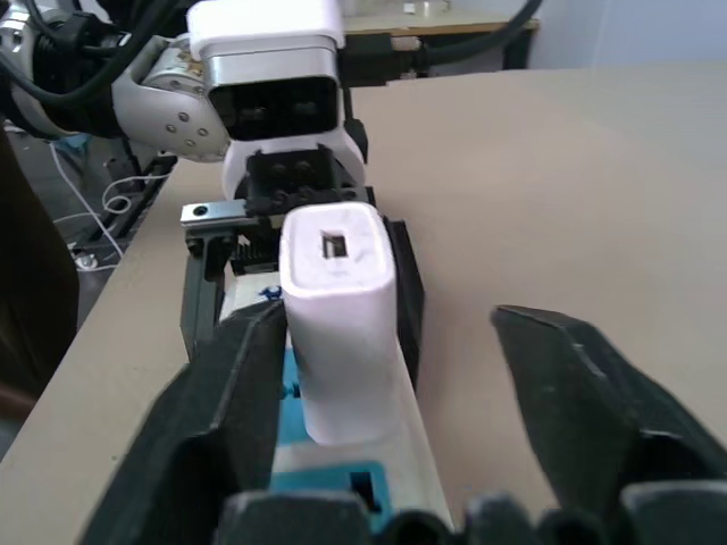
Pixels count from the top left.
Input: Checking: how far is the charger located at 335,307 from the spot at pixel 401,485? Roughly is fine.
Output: 4cm.
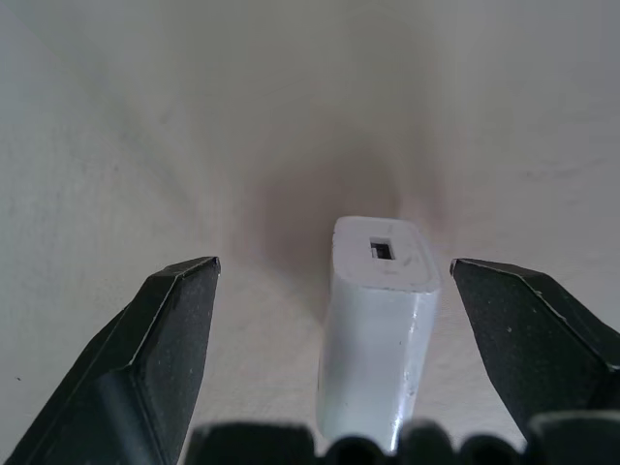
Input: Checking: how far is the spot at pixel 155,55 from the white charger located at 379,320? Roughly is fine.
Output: 9cm.
